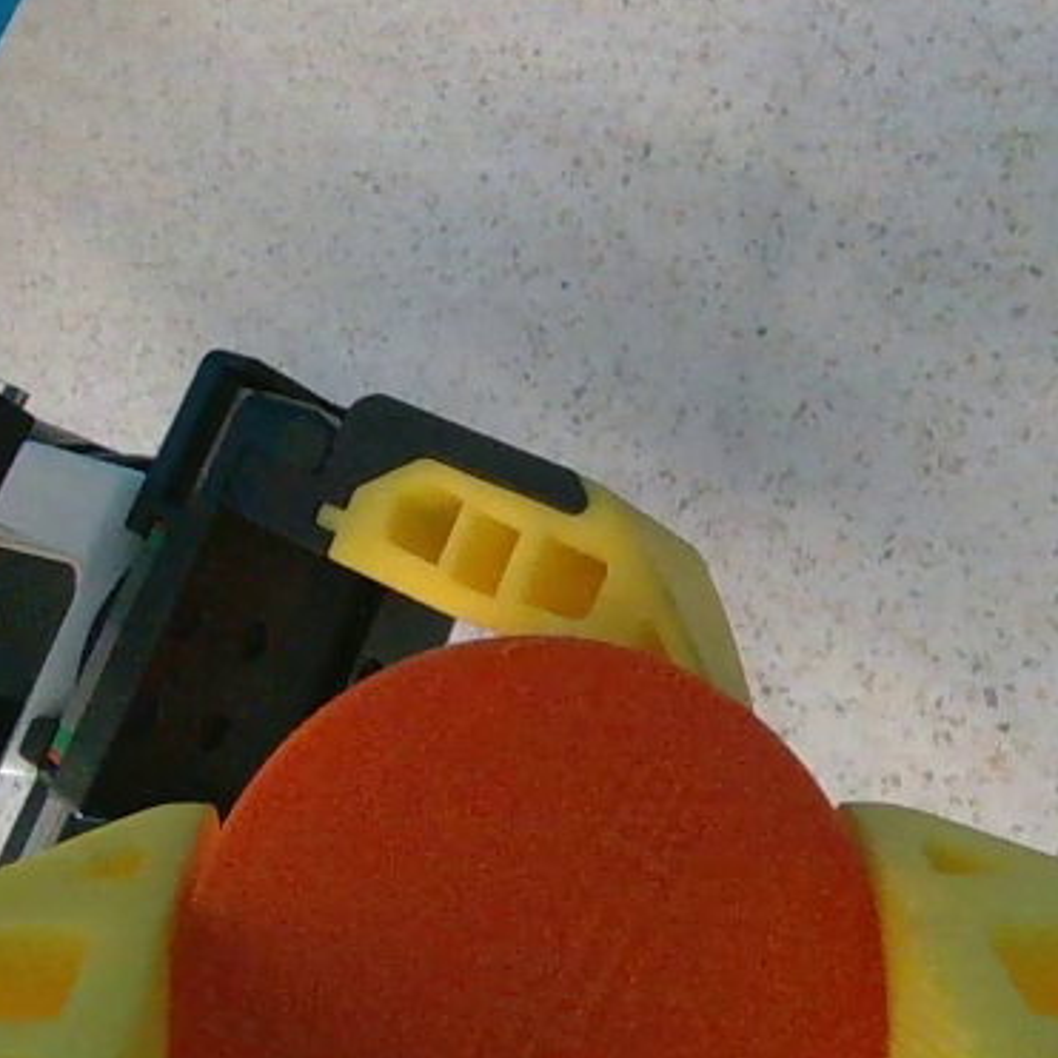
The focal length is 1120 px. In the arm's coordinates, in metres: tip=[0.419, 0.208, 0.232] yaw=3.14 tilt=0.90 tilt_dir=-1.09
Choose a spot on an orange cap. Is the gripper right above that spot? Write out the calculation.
Orange cap: at (531, 888)
Going straight down, the gripper lands at: (537, 870)
Offset right in the image ≈ 0.009 m
Offset up in the image ≈ 0.000 m
Image right, in the arm's axes = (cos(yaw), sin(yaw)) = (cos(3.14), sin(3.14)) = (-1.000, 0.002)
Image up, in the arm's axes = (-sin(yaw), cos(yaw)) = (-0.002, -1.000)
Move = offset right * image right + offset up * image up = 0.009 * (-1.000, 0.002) + 0.000 * (-0.002, -1.000) = (-0.009, 0.000) m
Goal = tip + move = (0.419, 0.208) + (-0.009, 0.000) = (0.410, 0.208) m
Distance to move = sqrt((-0.009)^2 + 0.000^2) = 0.009 m
Lined up (within 0.02 m)? 0.009 < 0.02, so yes
